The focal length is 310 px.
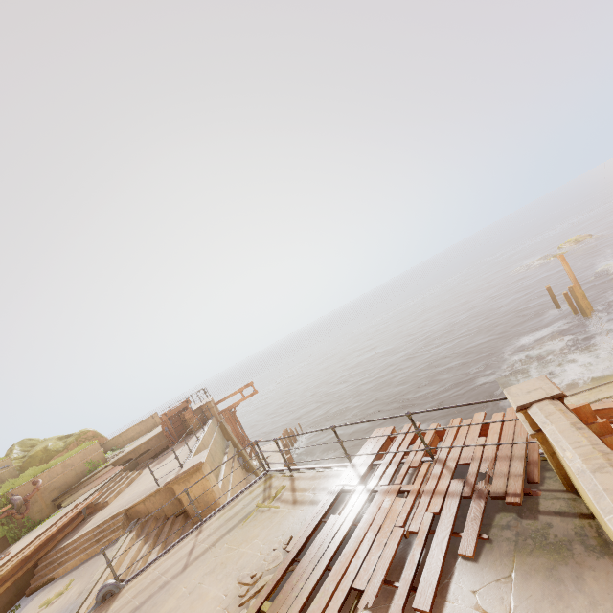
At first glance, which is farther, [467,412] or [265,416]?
[265,416]

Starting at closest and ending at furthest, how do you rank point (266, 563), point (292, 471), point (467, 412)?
point (266, 563) < point (292, 471) < point (467, 412)

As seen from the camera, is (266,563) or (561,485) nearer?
(561,485)

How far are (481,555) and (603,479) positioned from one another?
6.52 ft

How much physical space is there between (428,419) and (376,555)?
21909mm

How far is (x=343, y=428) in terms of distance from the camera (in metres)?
30.8

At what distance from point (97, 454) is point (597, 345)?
31943mm

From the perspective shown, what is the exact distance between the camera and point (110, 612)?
6.46m

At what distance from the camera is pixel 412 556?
3.91 m

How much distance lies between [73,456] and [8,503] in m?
3.80

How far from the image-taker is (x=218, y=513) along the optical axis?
8234 millimetres

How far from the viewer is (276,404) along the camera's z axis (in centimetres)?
5928

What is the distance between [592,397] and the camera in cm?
1512

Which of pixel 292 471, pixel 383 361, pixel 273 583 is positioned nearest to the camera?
pixel 273 583

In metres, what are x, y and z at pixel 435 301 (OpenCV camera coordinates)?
(32.94, -1.35, 78.38)

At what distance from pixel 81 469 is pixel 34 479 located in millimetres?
2603

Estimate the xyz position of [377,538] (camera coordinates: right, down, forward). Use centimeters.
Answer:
(104, 337, 445)

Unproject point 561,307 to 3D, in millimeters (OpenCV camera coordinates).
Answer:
(23813, 134, 28594)

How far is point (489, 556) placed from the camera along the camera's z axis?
353 cm

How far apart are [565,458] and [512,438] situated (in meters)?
2.51

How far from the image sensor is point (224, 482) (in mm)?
15648

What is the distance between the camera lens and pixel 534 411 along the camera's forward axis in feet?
11.8

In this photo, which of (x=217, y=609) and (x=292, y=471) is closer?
(x=217, y=609)
